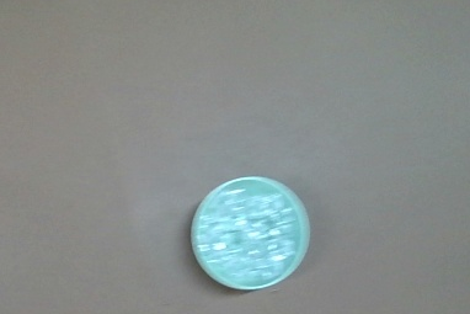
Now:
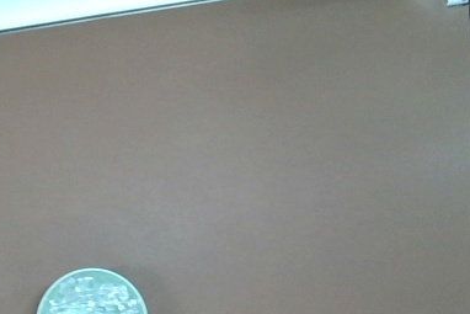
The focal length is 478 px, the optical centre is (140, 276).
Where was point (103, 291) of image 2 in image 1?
[255, 202]
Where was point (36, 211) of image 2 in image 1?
[177, 129]
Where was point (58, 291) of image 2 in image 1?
[209, 205]
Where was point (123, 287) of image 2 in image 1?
[276, 196]
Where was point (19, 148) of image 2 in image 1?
[155, 66]
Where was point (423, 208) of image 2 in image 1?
out of view
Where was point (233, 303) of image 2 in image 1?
[388, 206]
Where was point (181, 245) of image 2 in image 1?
[329, 150]
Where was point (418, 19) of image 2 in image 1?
out of view
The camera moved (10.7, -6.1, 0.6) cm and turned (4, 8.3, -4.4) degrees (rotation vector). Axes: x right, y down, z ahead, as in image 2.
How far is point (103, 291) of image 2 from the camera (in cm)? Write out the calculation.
Match in image 1: (255, 202)
Lens distortion: small
Without the rotation = (255, 202) rotated by (-4, -8.3, 4.4) degrees = (187, 243)
Parallax in x = 187 - 103 = 84 px
Pixels from centre = 187 - 140 = 47 px
Depth = (focal length * move right - pixels from centre * move ahead) / parallax = (478 * 10.7 - 47 * 0.6) / 84 = (5114.6 - 28.2) / 84 = 5086.4 / 84 = 60.6 cm
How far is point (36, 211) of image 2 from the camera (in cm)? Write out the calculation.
Match in image 1: (177, 129)
Lens distortion: small
Without the rotation = (177, 129) rotated by (-4, -8.3, 4.4) degrees = (117, 166)
Parallax in x = 117 - 36 = 81 px
Pixels from centre = 117 - 140 = -23 px
Depth = (focal length * move right - pixels from centre * move ahead) / parallax = (478 * 10.7 - (-23) * 0.6) / 81 = (5114.6 - (-13.8)) / 81 = 5128.4 / 81 = 63.3 cm
